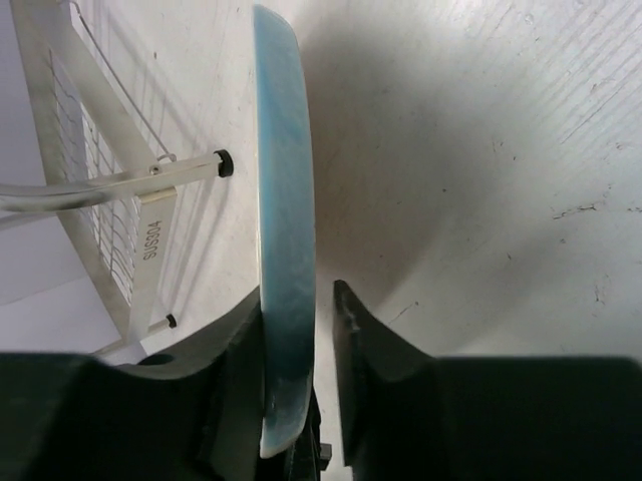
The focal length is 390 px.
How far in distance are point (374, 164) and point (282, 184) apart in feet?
0.410

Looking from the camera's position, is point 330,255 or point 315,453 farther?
point 330,255

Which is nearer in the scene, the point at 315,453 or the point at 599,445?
the point at 599,445

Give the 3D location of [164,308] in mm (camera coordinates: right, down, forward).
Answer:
(-259, 102, 645)

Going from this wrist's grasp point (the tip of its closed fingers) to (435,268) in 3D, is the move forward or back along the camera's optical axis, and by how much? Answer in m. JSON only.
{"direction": "forward", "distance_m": 0.064}

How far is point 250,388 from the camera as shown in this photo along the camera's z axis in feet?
0.319

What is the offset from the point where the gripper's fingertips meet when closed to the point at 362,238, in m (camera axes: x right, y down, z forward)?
(0.032, -0.021, 0.098)

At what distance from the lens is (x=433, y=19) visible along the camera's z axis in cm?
16.8

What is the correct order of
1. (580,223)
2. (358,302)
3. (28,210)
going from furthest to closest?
1. (28,210)
2. (580,223)
3. (358,302)

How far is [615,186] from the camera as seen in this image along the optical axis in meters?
0.141

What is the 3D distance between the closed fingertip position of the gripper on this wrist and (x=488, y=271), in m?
0.097

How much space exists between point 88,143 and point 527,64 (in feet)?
2.163

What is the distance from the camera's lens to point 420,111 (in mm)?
188

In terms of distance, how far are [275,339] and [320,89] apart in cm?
16.9

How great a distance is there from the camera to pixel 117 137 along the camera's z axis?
31.9 cm

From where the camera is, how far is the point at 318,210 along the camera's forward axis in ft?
0.885

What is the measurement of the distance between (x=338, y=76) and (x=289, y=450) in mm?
197

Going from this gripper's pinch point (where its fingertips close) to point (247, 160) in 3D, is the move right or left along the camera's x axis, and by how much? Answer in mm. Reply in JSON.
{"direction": "left", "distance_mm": 53}

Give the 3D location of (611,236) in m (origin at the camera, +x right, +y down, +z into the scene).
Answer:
(0.110, -0.004, 0.147)

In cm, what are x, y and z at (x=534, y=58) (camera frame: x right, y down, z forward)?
(8.0, -7.1, 14.6)

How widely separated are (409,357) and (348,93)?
174 millimetres

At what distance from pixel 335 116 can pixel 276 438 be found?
0.569ft

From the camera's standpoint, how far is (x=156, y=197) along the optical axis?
30.5cm

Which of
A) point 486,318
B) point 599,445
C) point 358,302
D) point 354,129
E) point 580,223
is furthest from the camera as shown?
point 354,129

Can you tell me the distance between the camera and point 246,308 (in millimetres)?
111

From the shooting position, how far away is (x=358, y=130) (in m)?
0.220

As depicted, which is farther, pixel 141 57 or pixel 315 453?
pixel 141 57
